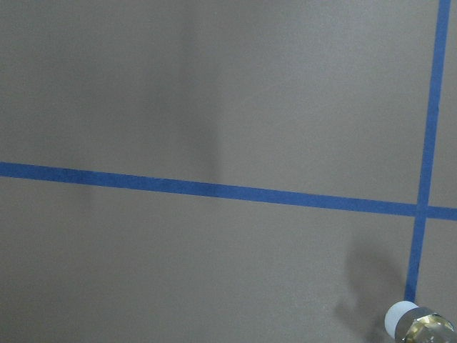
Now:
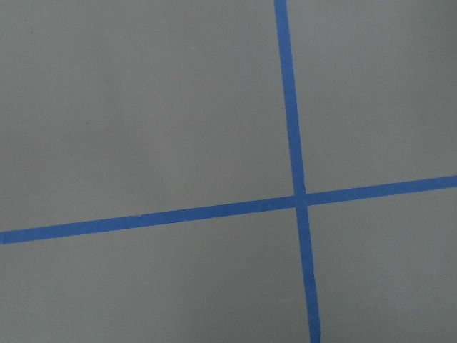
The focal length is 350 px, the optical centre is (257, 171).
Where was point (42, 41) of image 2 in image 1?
out of view
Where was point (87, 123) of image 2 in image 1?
out of view
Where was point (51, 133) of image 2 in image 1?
out of view
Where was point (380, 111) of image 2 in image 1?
[17, 72]
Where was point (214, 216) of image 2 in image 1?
out of view
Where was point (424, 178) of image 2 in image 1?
[56, 164]
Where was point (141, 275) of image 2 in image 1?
out of view
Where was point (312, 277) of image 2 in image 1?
out of view
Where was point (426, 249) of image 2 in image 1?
[42, 249]
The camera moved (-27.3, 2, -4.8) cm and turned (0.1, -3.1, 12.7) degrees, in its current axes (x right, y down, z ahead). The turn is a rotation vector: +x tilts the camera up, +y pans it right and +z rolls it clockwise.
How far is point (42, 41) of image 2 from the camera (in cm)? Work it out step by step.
Match in image 1: out of view, so can't triangulate
Depth ≈ 28.1 cm
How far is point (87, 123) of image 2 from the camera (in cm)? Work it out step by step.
Match in image 1: out of view, so can't triangulate
Depth ≈ 28.5 cm
